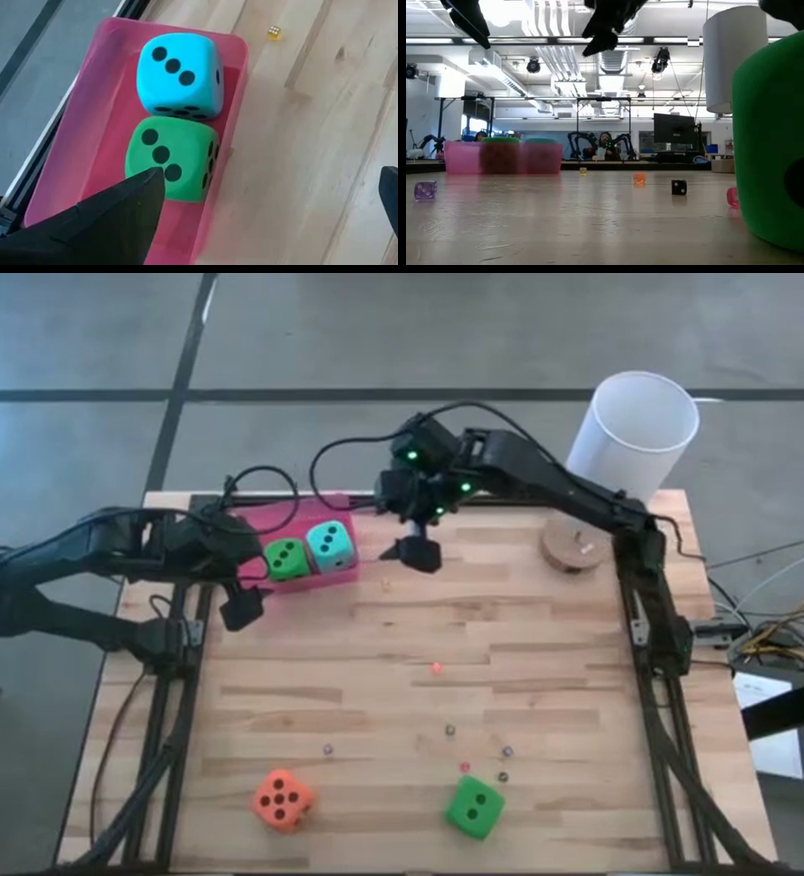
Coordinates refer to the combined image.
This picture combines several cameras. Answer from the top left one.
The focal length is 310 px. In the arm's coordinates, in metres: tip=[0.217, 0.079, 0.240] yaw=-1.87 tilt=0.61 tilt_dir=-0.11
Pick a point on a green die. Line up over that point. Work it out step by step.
Green die: at (174, 155)
Spot straight below the gripper: (286, 195)
Gap right in the image ≈ -0.104 m
Gap up in the image ≈ 0.036 m
Image right, in the arm's axes = (cos(yaw), sin(yaw)) = (cos(-1.87), sin(-1.87)) = (-0.295, -0.956)
Image up, in the arm's axes = (-sin(yaw), cos(yaw)) = (0.956, -0.295)
Move = gap right · image right + gap up · image up = -0.104 · (-0.295, -0.956) + 0.036 · (0.956, -0.295) = (0.065, 0.089) m
New position = tip + move = (0.217, 0.079) + (0.065, 0.089) = (0.282, 0.168) m
Distance to move = √(0.065² + 0.089²) = 0.110 m
Lined up before the move (within 0.02 m)? 0.110 ≥ 0.02, so no
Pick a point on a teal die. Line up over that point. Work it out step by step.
Teal die: at (178, 74)
Spot straight below the gripper: (286, 195)
Gap right in the image ≈ -0.104 m
Gap up in the image ≈ 0.121 m
Image right, in the arm's axes = (cos(yaw), sin(yaw)) = (cos(-1.87), sin(-1.87)) = (-0.295, -0.956)
Image up, in the arm's axes = (-sin(yaw), cos(yaw)) = (0.956, -0.295)
Move = gap right · image right + gap up · image up = -0.104 · (-0.295, -0.956) + 0.121 · (0.956, -0.295) = (0.146, 0.064) m
New position = tip + move = (0.217, 0.079) + (0.146, 0.064) = (0.363, 0.143) m
Distance to move = √(0.146² + 0.064²) = 0.159 m
Lined up before the move (within 0.02 m)? 0.159 ≥ 0.02, so no
